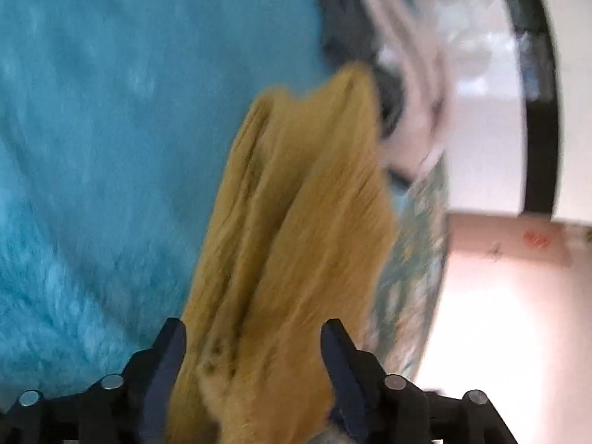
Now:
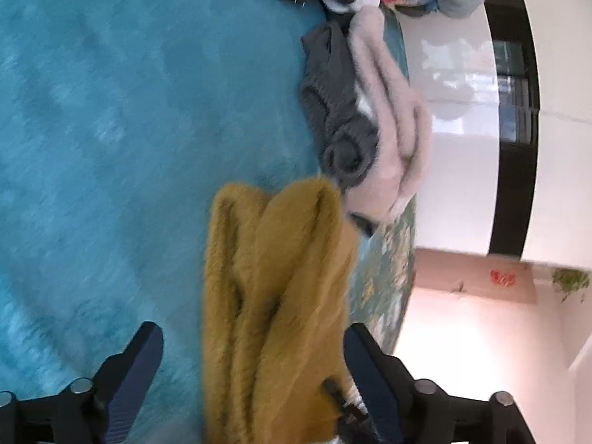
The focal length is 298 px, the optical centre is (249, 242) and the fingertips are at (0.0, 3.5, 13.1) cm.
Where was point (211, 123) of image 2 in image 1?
[240, 73]
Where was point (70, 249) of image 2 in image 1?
[110, 195]
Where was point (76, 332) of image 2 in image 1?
[119, 284]
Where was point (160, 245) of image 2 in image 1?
[202, 191]
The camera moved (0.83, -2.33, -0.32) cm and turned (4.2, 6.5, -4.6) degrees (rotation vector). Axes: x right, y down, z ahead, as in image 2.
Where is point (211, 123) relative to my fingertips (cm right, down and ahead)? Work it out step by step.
Same point in image 1: (240, 73)
Lens distortion: too large to triangulate
Depth ~ 20.7 cm
Right of the camera ~ -2.8 cm
Down from the camera ~ -8.8 cm
From the fingertips = (right, down, depth) - fingertips = (-2.8, -8.8, 20.7) - (0.0, 3.5, 13.1) = (-2.8, -12.3, 7.6) cm
Between the fingers? no
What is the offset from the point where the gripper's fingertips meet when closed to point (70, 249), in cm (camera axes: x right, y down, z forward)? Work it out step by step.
Same point in image 1: (110, 195)
Lens distortion: too large to triangulate
Depth ~ 13.2 cm
Right of the camera ~ -9.1 cm
Down from the camera ~ 0.3 cm
From the fingertips = (right, down, depth) - fingertips = (-9.1, 0.3, 13.2) - (0.0, 3.5, 13.1) = (-9.1, -3.2, 0.1) cm
Between the fingers? no
